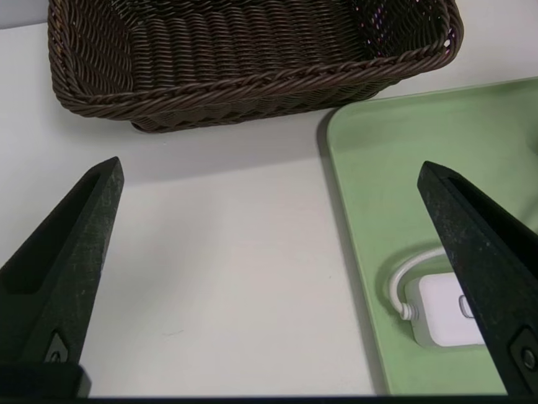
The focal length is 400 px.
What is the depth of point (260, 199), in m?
0.346
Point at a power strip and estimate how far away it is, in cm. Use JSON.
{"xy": [445, 324], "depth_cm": 26.8}
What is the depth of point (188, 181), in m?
0.357
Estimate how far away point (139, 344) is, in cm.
30.6
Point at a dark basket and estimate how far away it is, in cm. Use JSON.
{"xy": [202, 41], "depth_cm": 40.2}
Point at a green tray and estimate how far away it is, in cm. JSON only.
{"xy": [475, 128], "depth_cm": 35.8}
